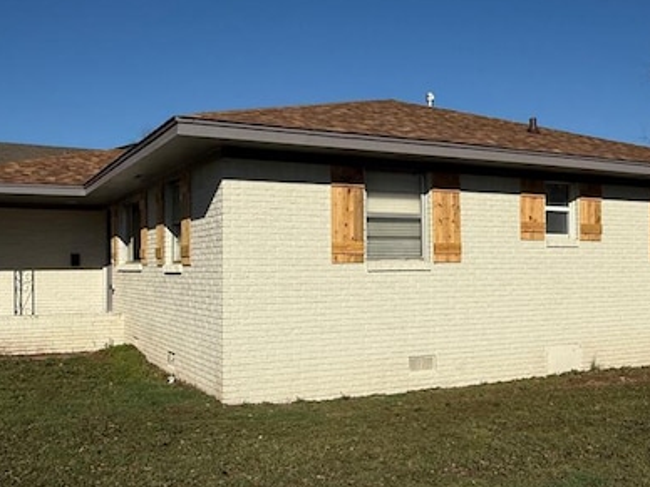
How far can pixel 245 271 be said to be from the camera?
793 cm

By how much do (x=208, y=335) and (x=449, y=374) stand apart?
3.03 metres

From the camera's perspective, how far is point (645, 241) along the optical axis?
1054cm

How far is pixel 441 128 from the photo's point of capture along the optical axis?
9.73 metres

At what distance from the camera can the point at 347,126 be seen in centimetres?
849

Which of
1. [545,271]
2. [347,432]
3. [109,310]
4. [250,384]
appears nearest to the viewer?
[347,432]

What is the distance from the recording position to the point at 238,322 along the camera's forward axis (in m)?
7.90

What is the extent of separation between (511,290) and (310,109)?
363 centimetres

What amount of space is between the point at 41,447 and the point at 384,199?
15.1ft

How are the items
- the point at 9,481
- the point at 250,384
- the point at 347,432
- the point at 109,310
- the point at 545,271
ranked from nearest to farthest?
the point at 9,481 < the point at 347,432 < the point at 250,384 < the point at 545,271 < the point at 109,310

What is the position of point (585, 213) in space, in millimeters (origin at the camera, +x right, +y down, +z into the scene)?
(3753, -437, 10078)

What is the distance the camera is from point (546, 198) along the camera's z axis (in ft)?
32.9

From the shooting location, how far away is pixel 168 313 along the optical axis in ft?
33.3

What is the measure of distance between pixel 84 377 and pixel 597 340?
7.15m

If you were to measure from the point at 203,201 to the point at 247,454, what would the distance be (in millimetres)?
3565

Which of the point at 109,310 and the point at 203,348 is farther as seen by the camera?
the point at 109,310

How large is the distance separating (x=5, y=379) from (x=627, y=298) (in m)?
8.72

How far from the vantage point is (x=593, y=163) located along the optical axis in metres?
9.52

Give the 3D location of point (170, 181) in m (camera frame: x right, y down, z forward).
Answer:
(-2.13, -0.86, 10.25)

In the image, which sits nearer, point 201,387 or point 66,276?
point 201,387

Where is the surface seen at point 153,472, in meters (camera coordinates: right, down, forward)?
(-1.28, 1.72, 5.51)

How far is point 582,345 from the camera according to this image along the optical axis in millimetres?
9989

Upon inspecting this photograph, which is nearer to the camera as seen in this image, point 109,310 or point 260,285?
point 260,285
